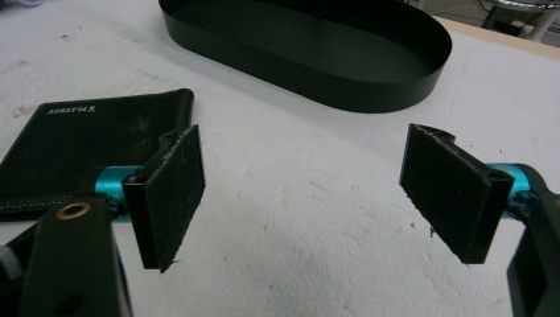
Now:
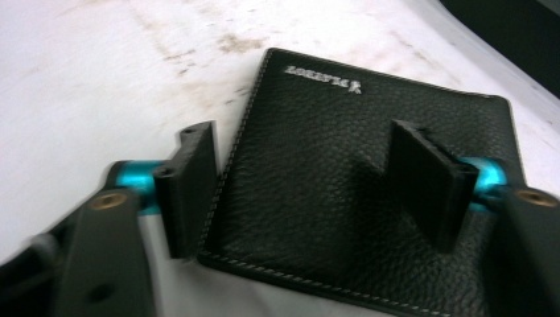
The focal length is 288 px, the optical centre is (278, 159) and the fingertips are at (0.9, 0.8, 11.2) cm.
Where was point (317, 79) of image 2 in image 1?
[67, 112]
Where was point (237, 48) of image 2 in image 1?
[24, 113]
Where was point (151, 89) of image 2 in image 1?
out of view
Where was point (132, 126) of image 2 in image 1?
out of view
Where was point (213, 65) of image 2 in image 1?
[7, 127]
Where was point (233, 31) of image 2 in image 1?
[21, 104]
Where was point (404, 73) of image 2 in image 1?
[142, 91]
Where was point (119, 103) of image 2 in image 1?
out of view
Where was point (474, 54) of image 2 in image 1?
[193, 65]
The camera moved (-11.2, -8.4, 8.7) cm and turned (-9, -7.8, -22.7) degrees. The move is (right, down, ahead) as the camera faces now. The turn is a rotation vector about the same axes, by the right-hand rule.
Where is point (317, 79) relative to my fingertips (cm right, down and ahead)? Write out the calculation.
Match in image 1: (67, 112)
Lens distortion: small
Corrected for the turn = (67, 112) rotated by (9, 7.8, 22.7) degrees = (152, 1)
Shift in x = 152 - 317 = -165 px
Pixels from centre = 152 - 278 = -126 px
Depth = (focal length × move right - pixels from centre × move ahead) / shift = (288 × (-11.2) - (-126) × 8.7) / (-165) = (-3225.6 - (-1096.2)) / (-165) = -2129.4 / (-165) = 12.9 cm
Right of the camera = (x - centre x) × depth / focal length = (317 - 278) × 12.9 / 288 = 1.7 cm
Down from the camera = (y - centre y) × depth / focal length = (79 - 159) × 12.9 / 288 = -3.6 cm
From the fingertips = (right, down, depth) - fingertips = (1.7, -3.6, 12.9) - (0.9, 0.8, 11.2) = (0.8, -4.4, 1.7) cm
Is that point where the fingertips would close? no
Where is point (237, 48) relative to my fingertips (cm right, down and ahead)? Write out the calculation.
Match in image 1: (24, 113)
Lens distortion: small
Corrected for the turn = (24, 113) rotated by (9, 7.8, 22.7) degrees = (116, -12)
Shift in x = 116 - 237 = -121 px
Pixels from centre = 116 - 278 = -162 px
Depth = (focal length × move right - pixels from centre × move ahead) / shift = (288 × (-11.2) - (-162) × 8.7) / (-121) = (-3225.6 - (-1409.4)) / (-121) = -1816.2 / (-121) = 15.0 cm
Right of the camera = (x - centre x) × depth / focal length = (237 - 278) × 15.0 / 288 = -2.1 cm
Down from the camera = (y - centre y) × depth / focal length = (48 - 159) × 15.0 / 288 = -5.8 cm
From the fingertips = (right, down, depth) - fingertips = (-2.1, -5.8, 15.0) - (0.9, 0.8, 11.2) = (-3.0, -6.6, 3.8) cm
Is that point where the fingertips would close? no
